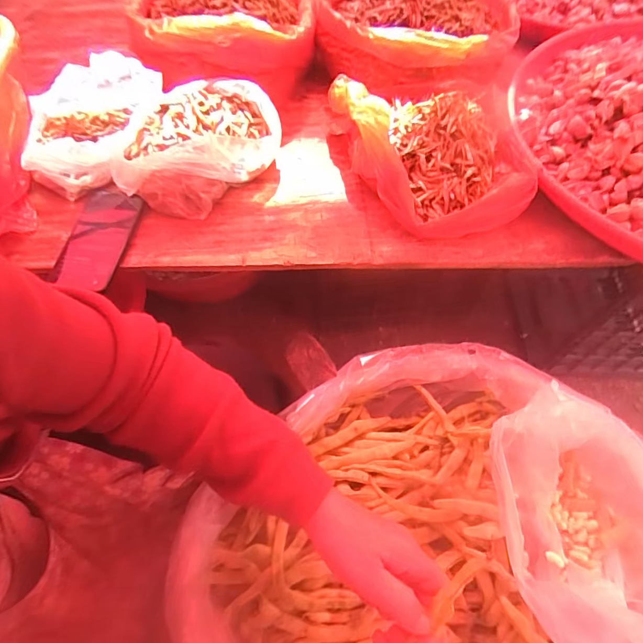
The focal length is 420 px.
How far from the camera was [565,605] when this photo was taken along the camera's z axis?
1.223 feet

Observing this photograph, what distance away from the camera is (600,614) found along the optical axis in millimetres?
352

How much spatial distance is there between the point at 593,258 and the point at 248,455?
52.2cm

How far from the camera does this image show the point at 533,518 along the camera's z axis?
1.398ft

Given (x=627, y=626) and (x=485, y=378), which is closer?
(x=627, y=626)

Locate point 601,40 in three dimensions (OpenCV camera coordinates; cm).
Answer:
(50.8, -51.0, 76.6)

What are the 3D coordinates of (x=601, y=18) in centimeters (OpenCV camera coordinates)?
(53.1, -57.5, 80.0)

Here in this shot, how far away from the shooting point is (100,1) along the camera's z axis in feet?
3.10

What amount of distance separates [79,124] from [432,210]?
1.779 ft

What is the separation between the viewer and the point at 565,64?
0.73 m

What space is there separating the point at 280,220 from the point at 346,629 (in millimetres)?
498

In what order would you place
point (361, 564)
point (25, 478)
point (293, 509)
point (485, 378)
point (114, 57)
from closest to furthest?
point (361, 564)
point (293, 509)
point (25, 478)
point (485, 378)
point (114, 57)

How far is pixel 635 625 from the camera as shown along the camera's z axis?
12.81 inches

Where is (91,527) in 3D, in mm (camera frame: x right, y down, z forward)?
(-257, 229, 465)

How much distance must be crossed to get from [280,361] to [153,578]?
597 mm

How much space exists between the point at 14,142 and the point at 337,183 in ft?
1.54

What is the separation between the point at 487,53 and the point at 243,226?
0.46m

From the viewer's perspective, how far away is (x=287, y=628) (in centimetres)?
43.6

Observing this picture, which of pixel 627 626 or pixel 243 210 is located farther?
pixel 243 210

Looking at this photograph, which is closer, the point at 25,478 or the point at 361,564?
the point at 361,564

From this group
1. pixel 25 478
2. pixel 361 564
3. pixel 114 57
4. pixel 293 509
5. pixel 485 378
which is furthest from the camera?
pixel 114 57

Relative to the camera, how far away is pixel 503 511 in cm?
42.6

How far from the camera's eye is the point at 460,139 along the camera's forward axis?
1.889 ft
